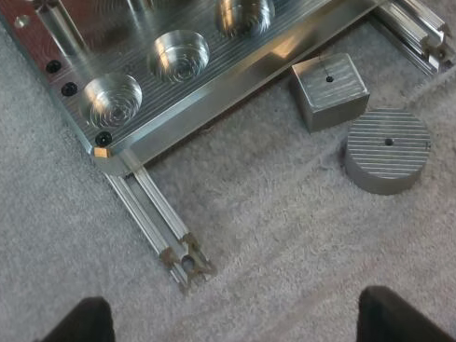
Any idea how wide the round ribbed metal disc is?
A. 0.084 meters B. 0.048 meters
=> B. 0.048 meters
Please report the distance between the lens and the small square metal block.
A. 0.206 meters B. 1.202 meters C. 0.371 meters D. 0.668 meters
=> C. 0.371 meters
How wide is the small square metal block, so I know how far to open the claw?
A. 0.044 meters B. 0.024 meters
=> A. 0.044 meters
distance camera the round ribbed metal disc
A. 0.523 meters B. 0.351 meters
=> B. 0.351 meters
